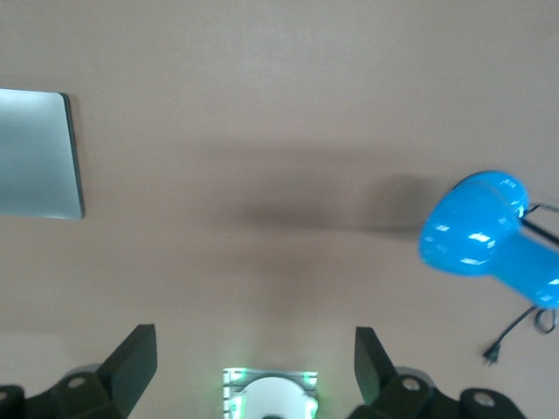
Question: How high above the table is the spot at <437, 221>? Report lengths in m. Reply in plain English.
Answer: It's 0.219 m up.

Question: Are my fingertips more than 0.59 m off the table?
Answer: No.

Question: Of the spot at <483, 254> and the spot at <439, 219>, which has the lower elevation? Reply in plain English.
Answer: It's the spot at <439, 219>.

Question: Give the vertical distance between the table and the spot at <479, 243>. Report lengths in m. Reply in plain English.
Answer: Its height is 0.248 m.

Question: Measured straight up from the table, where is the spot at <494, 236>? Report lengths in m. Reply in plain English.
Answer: It's 0.249 m up.

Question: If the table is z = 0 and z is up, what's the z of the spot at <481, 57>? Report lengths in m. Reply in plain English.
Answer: It's 0.000 m up.

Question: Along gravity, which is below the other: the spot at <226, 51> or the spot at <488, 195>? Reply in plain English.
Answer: It's the spot at <226, 51>.

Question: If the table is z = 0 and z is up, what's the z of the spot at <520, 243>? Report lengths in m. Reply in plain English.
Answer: Its height is 0.261 m.

